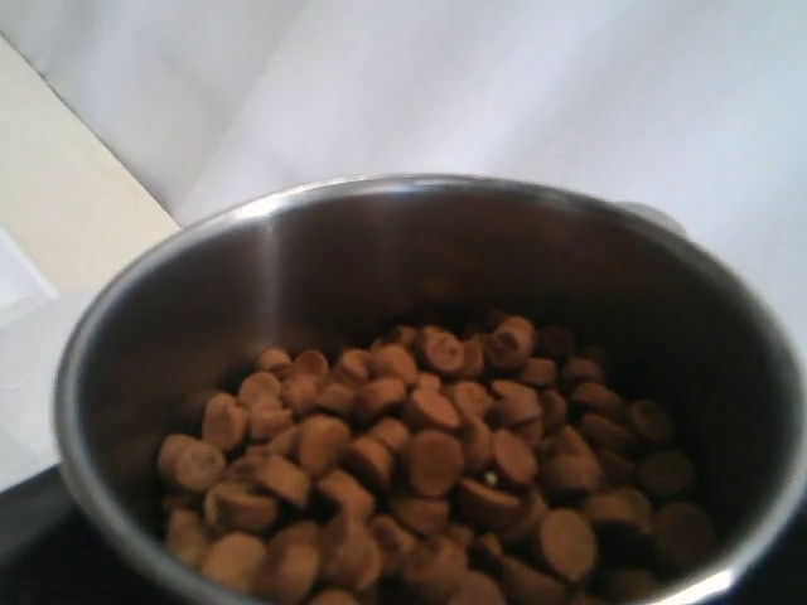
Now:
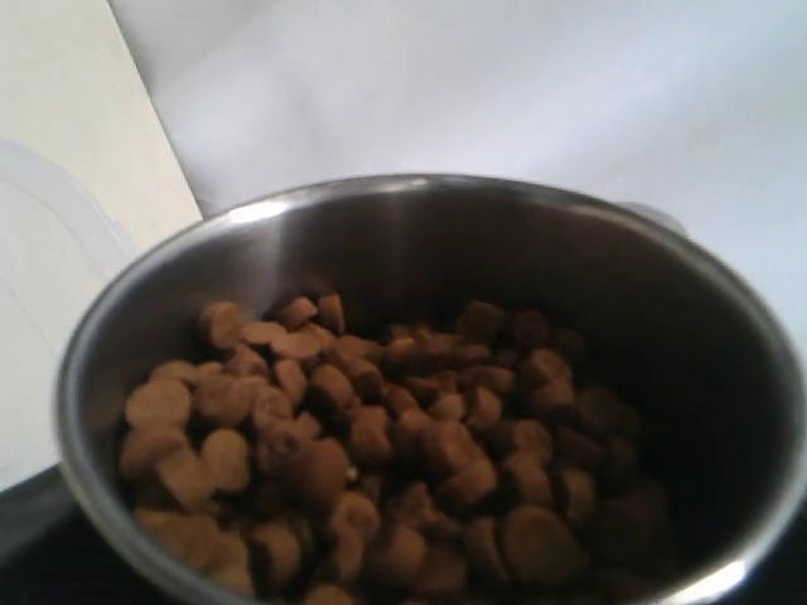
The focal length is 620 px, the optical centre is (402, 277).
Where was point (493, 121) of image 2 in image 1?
[437, 137]
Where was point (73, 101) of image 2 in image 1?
[116, 242]
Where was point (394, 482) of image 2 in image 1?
on the gripper
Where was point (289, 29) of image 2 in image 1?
[258, 125]
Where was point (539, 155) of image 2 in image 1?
[481, 151]
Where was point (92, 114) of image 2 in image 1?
[133, 246]
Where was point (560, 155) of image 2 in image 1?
[497, 145]
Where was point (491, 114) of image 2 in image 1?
[433, 132]
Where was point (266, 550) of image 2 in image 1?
on the gripper
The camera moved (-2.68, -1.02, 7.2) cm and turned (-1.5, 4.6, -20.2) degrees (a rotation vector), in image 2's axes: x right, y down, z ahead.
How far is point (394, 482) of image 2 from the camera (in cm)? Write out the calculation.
In image 1: it moves with the camera, so can't triangulate
Depth ~ 7.7 cm
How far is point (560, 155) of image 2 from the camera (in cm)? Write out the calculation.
In image 1: (497, 145)
Lens distortion: small
With the camera's turn undone = (497, 145) rotated by (1.5, -4.6, 20.2) degrees = (490, 162)
Disparity in x = 490 - 560 = -70 px
Pixels from centre = 490 - 402 = 88 px
Depth = (focal length * move right - pixels from centre * move ahead) / disparity = (620 * (-2.68) - 88 * 7.2) / (-70) = (-1661.6 - 633.6) / (-70) = -2295.2 / (-70) = 32.8 cm
